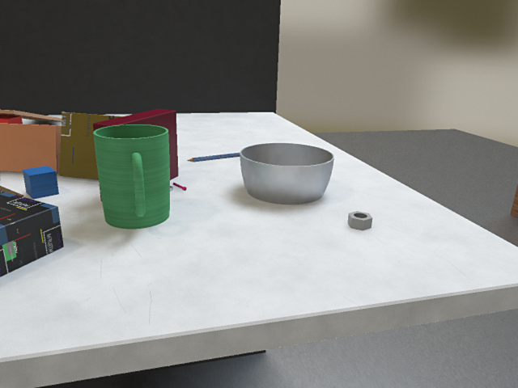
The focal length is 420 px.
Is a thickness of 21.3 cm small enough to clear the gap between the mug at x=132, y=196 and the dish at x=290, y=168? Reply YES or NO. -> NO
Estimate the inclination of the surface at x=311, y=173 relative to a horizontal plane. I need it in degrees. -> 86°
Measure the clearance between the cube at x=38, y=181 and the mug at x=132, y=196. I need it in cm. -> 10.5 cm
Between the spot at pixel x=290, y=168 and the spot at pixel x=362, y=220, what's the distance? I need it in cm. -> 11.4 cm
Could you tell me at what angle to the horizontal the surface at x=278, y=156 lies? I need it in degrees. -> 82°
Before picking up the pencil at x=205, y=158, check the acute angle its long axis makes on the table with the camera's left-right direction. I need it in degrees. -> 30°
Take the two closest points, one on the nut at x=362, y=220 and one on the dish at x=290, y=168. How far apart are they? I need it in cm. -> 7.1 cm
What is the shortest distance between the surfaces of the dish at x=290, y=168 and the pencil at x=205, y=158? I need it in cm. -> 13.5 cm
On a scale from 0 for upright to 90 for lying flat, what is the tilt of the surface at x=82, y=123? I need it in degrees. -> 15°
